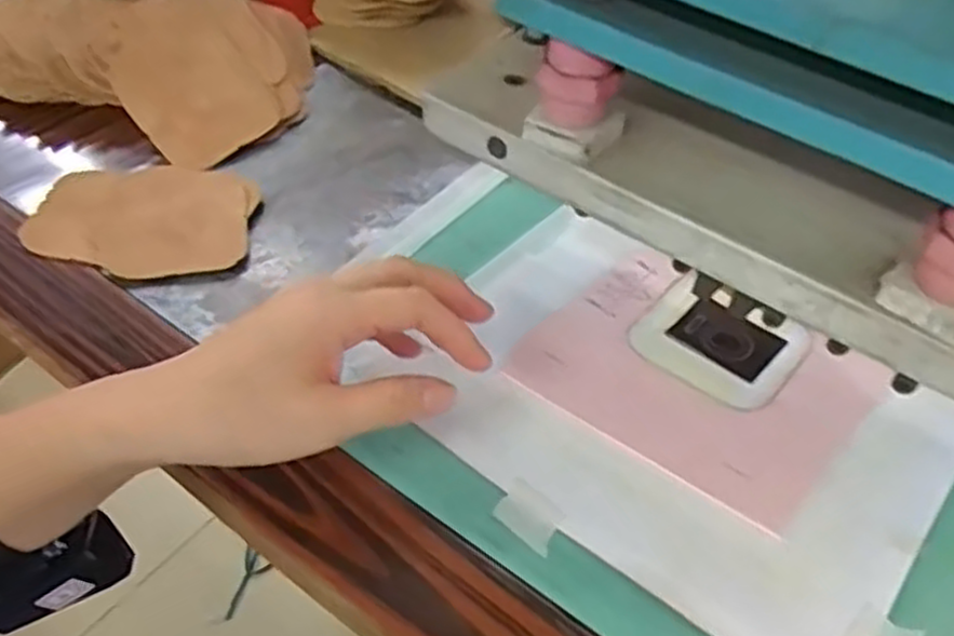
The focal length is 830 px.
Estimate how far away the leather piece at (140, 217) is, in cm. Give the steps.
Edges: (22, 224), (251, 223)
Real span ≈ 13.3 cm
Span in pixels = √((251 − 22)² + (224 − 223)²) = 229 px
Distance from the camera = focal length × real span / span in pixels = 830 × 13.3 / 229 = 48.2 cm
